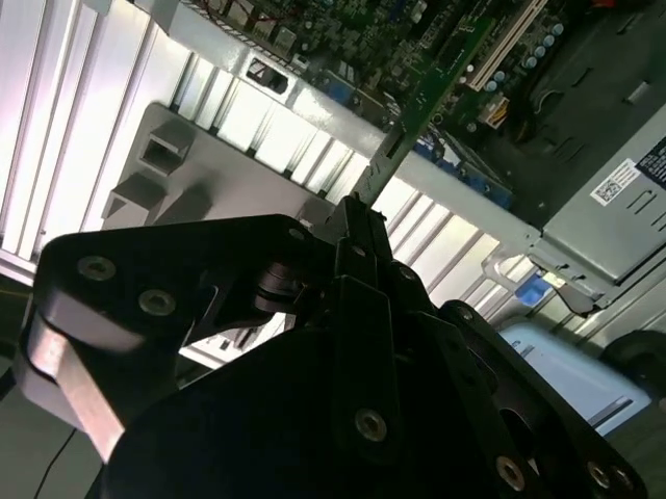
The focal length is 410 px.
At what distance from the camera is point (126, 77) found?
0.365m

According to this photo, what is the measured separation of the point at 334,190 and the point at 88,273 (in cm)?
34.5

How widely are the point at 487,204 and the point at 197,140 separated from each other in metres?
0.275

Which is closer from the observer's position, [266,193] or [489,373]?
[489,373]

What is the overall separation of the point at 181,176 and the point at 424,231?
0.816ft

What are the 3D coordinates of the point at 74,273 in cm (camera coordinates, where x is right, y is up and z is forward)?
(-4.5, -0.5, 7.2)

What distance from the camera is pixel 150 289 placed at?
0.077 m

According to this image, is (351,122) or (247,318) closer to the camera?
(247,318)

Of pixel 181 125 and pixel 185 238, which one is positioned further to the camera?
pixel 181 125

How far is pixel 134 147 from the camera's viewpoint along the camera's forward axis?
390 millimetres

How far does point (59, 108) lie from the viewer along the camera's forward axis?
382mm

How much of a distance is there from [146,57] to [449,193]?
11.61 inches

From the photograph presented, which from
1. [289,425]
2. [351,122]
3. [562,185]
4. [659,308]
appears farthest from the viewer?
[659,308]

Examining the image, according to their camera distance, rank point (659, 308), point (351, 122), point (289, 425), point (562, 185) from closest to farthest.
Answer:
point (289, 425)
point (351, 122)
point (562, 185)
point (659, 308)

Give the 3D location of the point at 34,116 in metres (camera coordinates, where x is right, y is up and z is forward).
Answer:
(-0.282, 0.123, 0.387)

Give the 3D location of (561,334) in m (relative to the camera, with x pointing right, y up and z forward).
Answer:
(0.272, -0.104, 0.484)

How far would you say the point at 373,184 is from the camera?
0.558ft

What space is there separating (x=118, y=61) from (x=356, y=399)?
1.297ft

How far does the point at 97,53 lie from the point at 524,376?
41.1 centimetres

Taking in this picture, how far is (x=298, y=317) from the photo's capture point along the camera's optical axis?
11.4 centimetres

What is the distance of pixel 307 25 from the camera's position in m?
0.313

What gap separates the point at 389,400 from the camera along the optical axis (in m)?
0.072

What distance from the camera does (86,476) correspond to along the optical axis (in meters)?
1.598
